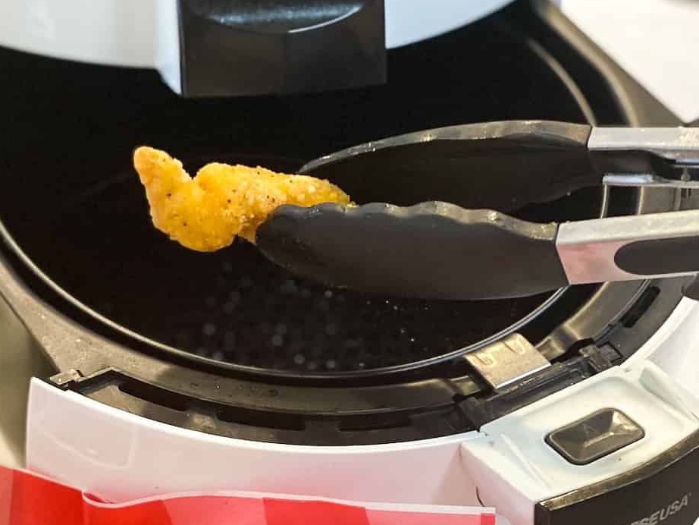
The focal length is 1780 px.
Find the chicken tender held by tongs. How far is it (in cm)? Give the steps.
Pixel: (221, 199)
Opposite edges: (146, 194), (347, 201)
Apparent size = √((347 − 146)² + (201 − 194)²) = 201 px
True size ≈ 6.6 cm
Depth = focal length × true size ÷ apparent size = 1780 × 6.6 ÷ 201 = 58.4 cm
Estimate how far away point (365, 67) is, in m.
0.627
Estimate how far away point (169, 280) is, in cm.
67.3
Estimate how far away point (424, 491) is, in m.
0.572
